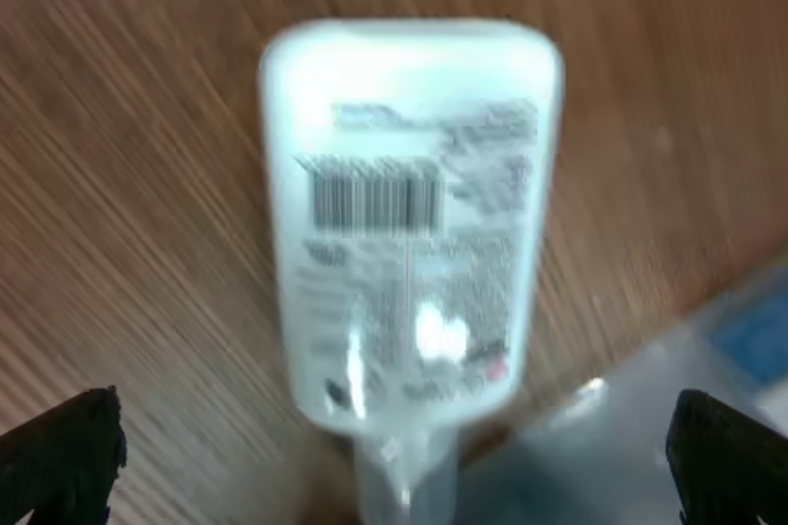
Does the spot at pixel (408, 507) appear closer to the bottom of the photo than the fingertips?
Yes.
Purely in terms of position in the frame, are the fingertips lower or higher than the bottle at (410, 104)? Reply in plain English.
The fingertips are lower in the frame.
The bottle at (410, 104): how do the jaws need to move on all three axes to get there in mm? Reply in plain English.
Move 3 millimetres to the right, 44 millimetres up and 35 millimetres forward.
